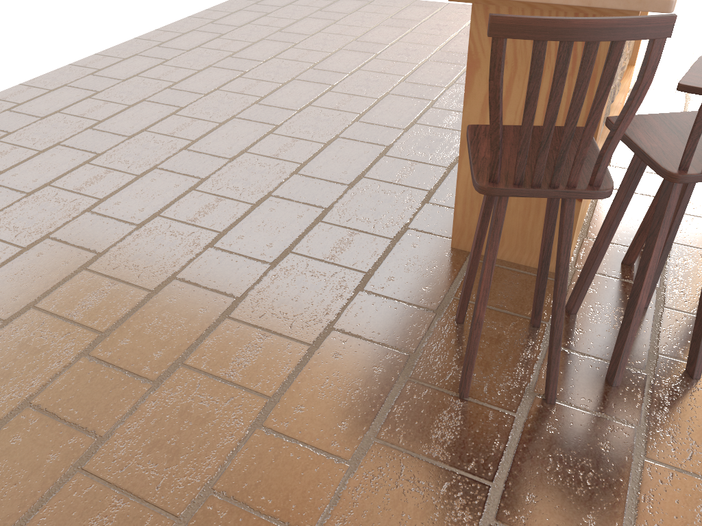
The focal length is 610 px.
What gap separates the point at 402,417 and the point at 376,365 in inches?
10.4

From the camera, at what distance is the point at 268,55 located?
5336mm

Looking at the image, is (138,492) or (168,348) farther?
(168,348)

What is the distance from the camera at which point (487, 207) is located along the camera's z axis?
2063mm

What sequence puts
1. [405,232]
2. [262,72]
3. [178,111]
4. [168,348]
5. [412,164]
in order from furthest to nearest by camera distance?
[262,72]
[178,111]
[412,164]
[405,232]
[168,348]

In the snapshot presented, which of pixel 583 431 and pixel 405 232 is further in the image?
pixel 405 232

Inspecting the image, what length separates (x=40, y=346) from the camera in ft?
8.05

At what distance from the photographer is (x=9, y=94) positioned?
4.75 metres

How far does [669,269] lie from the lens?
9.01 feet

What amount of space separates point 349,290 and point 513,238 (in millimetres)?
778

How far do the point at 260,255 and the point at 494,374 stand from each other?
125 cm

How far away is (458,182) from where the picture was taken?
8.92 ft

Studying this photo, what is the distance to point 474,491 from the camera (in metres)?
1.88

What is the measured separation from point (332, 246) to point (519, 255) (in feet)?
2.89

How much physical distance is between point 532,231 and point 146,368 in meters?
1.71

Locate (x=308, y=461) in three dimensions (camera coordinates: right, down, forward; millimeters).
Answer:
(-137, 649, 1982)

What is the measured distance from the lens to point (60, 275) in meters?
2.83

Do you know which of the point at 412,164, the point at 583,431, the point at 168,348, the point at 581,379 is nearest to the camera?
the point at 583,431

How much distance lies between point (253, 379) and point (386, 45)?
4063 millimetres

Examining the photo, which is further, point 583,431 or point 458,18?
point 458,18

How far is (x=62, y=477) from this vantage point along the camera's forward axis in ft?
6.42

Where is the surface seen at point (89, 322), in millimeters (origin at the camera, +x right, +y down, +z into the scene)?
(-1101, 252, 2559)

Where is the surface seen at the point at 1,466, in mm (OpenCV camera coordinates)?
(-1151, 671, 1999)
